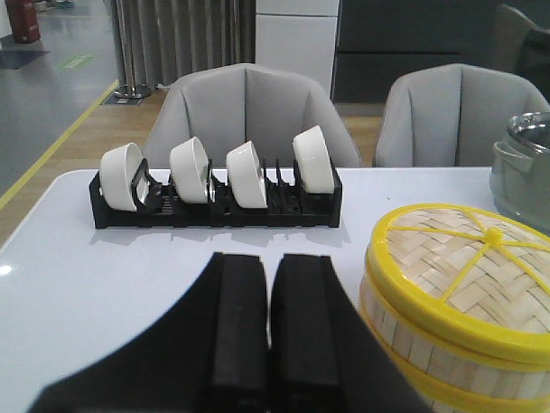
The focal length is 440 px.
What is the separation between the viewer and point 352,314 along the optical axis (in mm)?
91

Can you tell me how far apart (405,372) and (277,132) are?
27.50 inches

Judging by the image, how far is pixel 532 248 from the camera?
44.4 cm

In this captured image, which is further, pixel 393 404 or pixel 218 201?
pixel 218 201

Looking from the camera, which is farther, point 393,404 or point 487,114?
point 487,114

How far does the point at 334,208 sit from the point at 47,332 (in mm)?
440

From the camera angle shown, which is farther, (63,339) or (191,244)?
(191,244)

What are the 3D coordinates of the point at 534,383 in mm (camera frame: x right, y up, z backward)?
(213, -145, -376)

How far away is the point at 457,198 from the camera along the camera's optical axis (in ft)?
2.777

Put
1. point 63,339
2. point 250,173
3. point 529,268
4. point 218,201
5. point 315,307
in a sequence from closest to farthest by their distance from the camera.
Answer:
1. point 315,307
2. point 529,268
3. point 63,339
4. point 250,173
5. point 218,201

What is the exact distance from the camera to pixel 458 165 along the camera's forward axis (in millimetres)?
1124

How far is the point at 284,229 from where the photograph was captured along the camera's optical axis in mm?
735

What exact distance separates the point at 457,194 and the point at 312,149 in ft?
1.127

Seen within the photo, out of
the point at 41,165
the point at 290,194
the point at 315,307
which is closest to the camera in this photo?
the point at 315,307

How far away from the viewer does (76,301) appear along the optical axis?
577 millimetres

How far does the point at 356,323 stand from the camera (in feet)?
0.289

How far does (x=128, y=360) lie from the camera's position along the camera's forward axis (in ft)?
0.232

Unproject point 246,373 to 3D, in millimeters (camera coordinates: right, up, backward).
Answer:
(-5, -27, -74)

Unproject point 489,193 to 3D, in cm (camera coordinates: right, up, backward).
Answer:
(41.4, 2.5, -86.7)

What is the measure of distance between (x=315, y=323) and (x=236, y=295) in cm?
1.8

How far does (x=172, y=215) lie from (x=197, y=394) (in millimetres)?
672

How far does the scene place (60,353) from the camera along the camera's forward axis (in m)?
0.505

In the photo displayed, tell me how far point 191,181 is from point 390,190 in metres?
0.394
